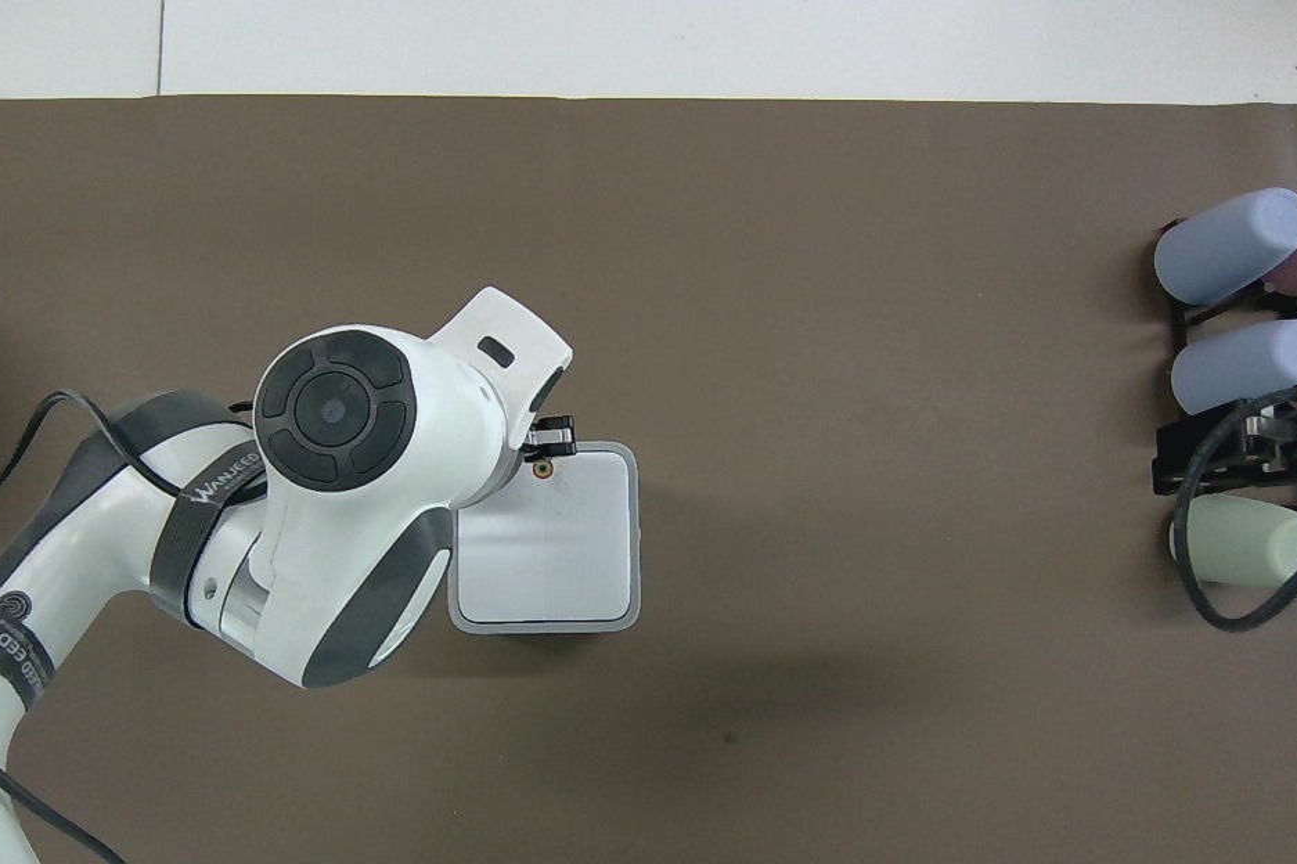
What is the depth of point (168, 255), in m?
0.881
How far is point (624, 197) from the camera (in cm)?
88.5
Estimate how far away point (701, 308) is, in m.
0.878
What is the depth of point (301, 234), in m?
0.887
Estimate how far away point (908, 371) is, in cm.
87.4
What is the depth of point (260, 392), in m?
0.399
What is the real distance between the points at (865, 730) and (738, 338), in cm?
37.0
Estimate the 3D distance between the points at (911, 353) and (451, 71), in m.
0.510
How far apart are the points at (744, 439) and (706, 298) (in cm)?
13.7
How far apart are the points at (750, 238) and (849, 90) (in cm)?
17.6
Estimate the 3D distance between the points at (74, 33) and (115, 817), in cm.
73.6
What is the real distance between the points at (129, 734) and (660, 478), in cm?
52.2
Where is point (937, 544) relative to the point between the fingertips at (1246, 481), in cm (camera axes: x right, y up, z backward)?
-4.1, -5.1, -32.3
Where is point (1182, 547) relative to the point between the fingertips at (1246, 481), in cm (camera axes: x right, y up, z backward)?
16.3, -5.2, -29.9
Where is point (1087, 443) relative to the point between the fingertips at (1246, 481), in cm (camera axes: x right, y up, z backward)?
10.0, 4.0, -33.6
